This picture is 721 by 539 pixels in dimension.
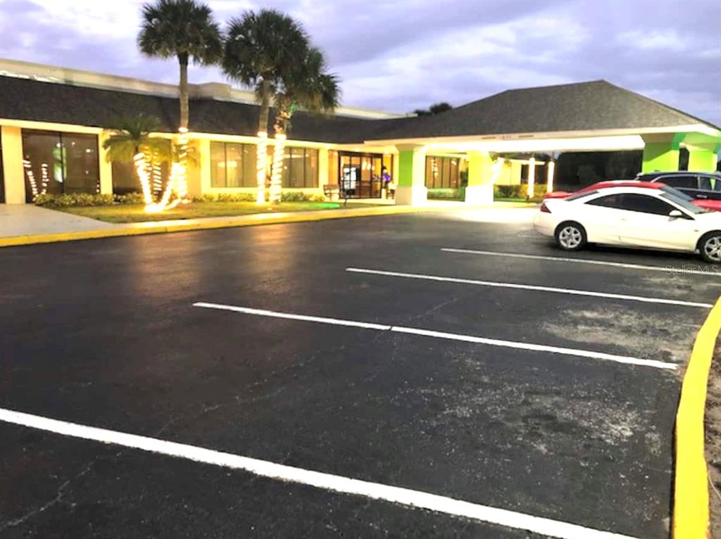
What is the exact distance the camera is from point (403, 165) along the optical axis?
109 feet

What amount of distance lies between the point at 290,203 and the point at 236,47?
28.2 ft

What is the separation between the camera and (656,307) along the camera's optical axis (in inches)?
325

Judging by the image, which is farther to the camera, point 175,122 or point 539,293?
point 175,122

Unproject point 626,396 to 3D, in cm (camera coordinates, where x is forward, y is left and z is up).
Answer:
(495, -220, -105)

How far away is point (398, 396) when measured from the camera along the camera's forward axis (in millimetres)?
4891

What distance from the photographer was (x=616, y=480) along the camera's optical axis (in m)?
3.61

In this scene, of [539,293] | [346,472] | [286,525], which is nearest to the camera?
[286,525]

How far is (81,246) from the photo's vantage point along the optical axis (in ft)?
47.2

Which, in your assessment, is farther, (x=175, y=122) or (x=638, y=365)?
(x=175, y=122)

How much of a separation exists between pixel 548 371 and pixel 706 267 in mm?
8321

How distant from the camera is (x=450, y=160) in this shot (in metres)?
44.8

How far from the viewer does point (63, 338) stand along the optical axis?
6.46 metres

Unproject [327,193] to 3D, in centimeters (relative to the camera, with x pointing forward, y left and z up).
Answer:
(3562, 199, 454)

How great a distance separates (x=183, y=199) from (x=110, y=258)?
1480 cm

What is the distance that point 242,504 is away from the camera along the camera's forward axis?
10.8ft

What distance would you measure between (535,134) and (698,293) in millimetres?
18543

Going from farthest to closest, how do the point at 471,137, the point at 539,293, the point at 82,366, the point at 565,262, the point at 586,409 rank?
1. the point at 471,137
2. the point at 565,262
3. the point at 539,293
4. the point at 82,366
5. the point at 586,409

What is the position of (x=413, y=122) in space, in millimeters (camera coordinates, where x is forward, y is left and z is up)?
(33062, -2931, 8095)

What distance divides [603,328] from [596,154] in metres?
51.7

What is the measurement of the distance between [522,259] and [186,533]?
1058cm

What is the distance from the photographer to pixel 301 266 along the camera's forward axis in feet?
37.1

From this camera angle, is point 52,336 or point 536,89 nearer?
point 52,336
